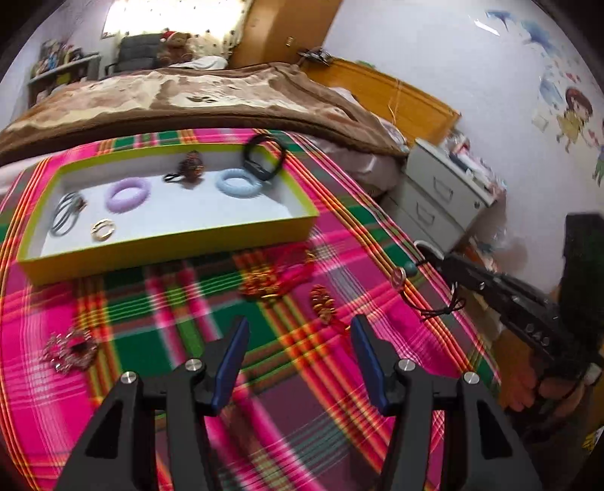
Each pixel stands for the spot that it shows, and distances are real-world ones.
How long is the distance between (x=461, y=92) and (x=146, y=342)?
1.59 meters

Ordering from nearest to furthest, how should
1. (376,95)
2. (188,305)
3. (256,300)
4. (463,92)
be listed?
(188,305), (256,300), (463,92), (376,95)

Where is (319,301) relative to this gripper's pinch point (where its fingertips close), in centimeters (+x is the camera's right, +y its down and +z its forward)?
(1.7, -0.2, 5.3)

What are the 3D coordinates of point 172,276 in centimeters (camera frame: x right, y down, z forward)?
(-9.6, 1.3, 15.8)

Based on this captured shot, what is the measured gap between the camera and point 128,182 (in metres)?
0.19

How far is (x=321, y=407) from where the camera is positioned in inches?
5.19

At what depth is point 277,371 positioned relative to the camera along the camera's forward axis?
0.463ft

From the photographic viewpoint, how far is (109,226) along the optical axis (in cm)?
15.9

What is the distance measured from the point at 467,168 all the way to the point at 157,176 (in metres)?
1.04

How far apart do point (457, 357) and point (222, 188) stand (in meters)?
0.32

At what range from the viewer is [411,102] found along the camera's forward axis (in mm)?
1013

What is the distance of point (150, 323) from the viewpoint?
0.424 ft

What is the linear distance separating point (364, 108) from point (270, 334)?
1569 mm

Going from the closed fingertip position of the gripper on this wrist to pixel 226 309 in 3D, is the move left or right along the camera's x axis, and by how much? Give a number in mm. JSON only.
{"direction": "left", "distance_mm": 51}

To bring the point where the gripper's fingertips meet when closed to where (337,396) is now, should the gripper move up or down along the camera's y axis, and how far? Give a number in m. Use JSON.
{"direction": "down", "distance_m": 0.060}

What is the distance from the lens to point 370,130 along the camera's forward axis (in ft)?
2.53

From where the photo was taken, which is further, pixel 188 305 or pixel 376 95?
pixel 376 95

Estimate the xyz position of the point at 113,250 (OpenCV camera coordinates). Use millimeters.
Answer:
(-128, -7, 123)

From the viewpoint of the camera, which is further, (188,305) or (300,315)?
(300,315)

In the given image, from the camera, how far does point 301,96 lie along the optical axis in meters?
1.08

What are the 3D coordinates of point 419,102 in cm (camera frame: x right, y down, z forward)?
(69.9, -90.4, 97.6)

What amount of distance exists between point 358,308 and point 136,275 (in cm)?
18.8

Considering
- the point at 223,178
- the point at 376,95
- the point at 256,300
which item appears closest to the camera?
the point at 256,300

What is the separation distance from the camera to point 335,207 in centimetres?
29.3

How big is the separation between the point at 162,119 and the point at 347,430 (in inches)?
23.24

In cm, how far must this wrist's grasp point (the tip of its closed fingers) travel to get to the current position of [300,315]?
4.5

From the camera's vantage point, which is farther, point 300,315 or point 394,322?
point 394,322
